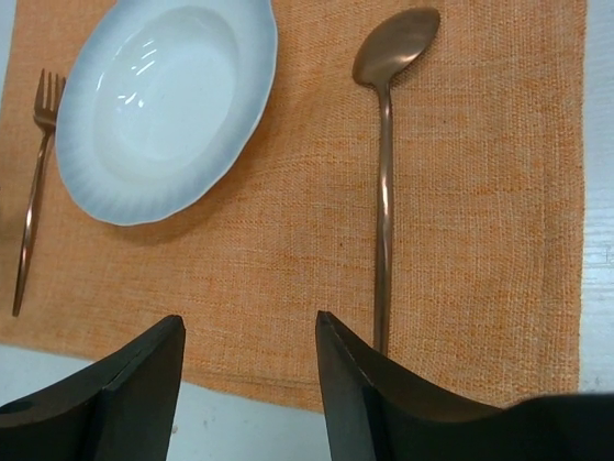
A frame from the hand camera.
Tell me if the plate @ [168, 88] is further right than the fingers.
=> No.
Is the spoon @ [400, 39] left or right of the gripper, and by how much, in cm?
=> 7.4 right
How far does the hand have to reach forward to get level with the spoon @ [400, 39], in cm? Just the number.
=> 14.6
